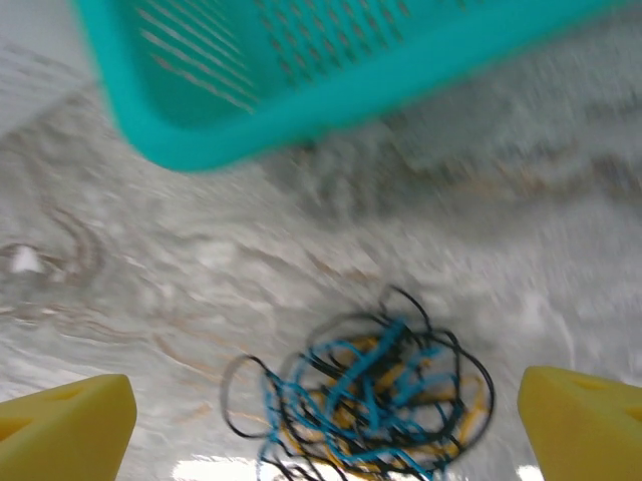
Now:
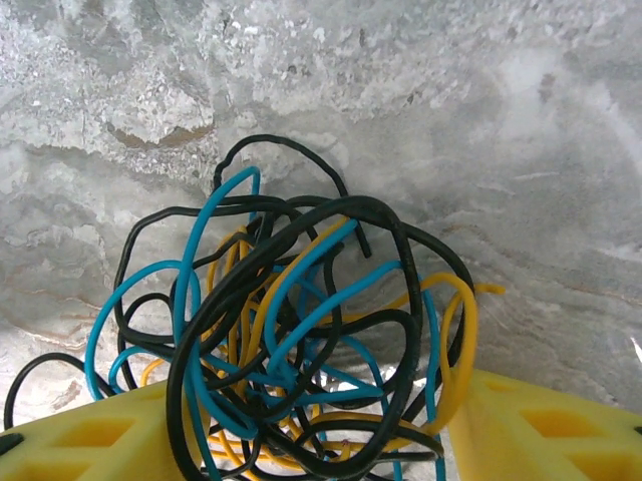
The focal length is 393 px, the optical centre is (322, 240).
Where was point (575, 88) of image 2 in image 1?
[551, 312]
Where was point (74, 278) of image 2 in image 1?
[242, 333]
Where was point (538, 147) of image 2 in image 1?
[534, 331]
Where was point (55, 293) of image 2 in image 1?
[218, 339]
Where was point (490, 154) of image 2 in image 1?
[514, 329]
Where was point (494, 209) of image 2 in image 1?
[512, 353]
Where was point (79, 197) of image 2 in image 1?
[269, 286]
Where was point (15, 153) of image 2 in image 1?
[227, 246]
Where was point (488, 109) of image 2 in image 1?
[517, 310]
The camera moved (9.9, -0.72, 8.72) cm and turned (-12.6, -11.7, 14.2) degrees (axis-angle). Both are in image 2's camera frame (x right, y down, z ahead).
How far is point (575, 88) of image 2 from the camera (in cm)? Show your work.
Same point in image 1: (551, 312)
Lens distortion: small
Corrected for the turn = (551, 312) rotated by (12.6, 11.7, -14.2) degrees = (676, 151)
Shift in x = 676 - 575 = 101 px
Pixels from centre = 676 - 322 = 354 px
Depth = (focal length × move right - pixels from centre × move ahead) / shift = (393 × 9.9 - 354 × 8.72) / 101 = (3890.7 - 3086.88) / 101 = 803.82 / 101 = 8.0 cm
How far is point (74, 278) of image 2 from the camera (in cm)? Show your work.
Same point in image 1: (242, 333)
Lens distortion: small
Corrected for the turn = (242, 333) rotated by (12.6, 11.7, -14.2) degrees = (338, 251)
Shift in x = 338 - 74 = 264 px
Pixels from centre = 338 - 322 = 16 px
Depth = (focal length × move right - pixels from centre × move ahead) / shift = (393 × 9.9 - 16 × 8.72) / 264 = (3890.7 - 139.52) / 264 = 3751.18 / 264 = 14.2 cm
